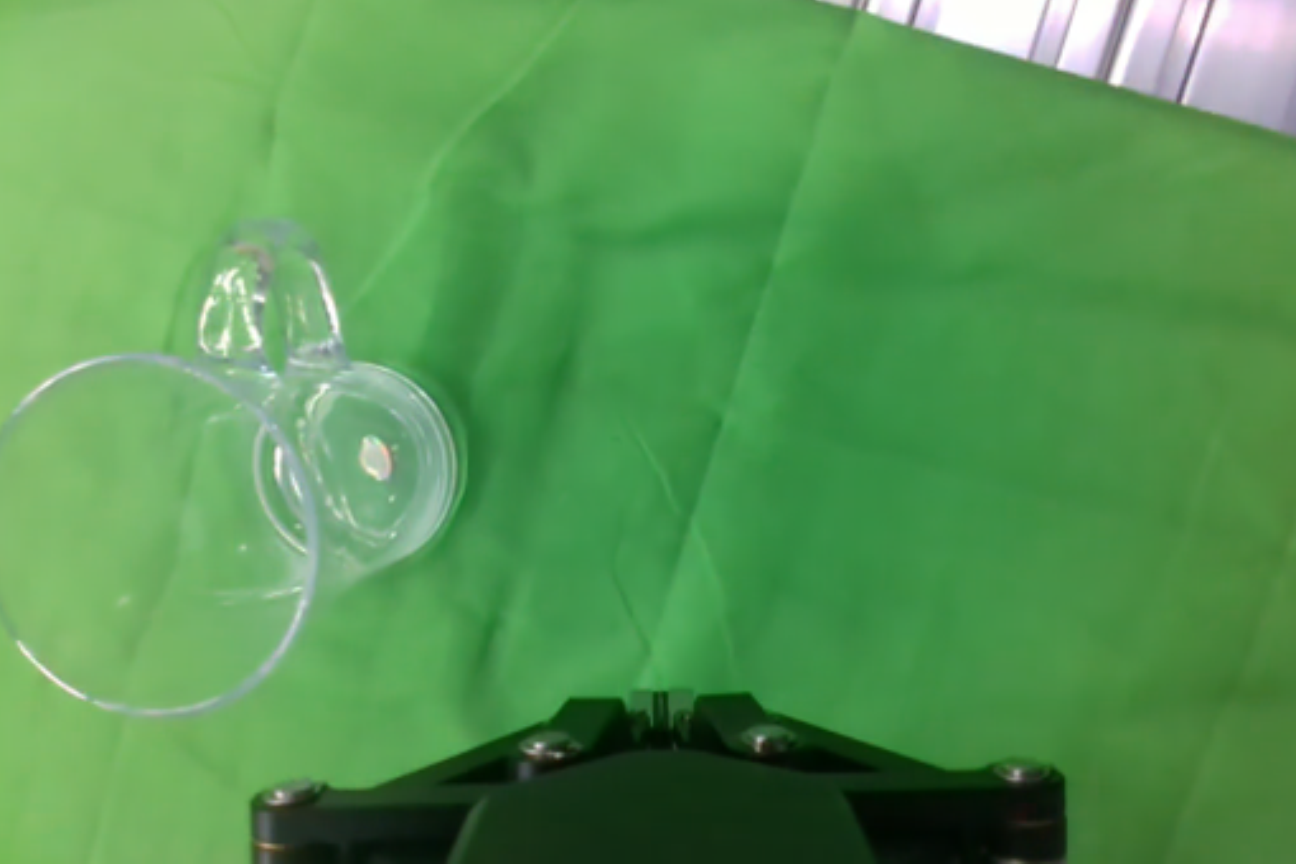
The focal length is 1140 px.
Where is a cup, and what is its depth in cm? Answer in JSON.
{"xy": [222, 471], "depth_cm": 41.8}
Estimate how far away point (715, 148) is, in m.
0.382
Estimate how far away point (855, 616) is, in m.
0.390
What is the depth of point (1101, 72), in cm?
36.4
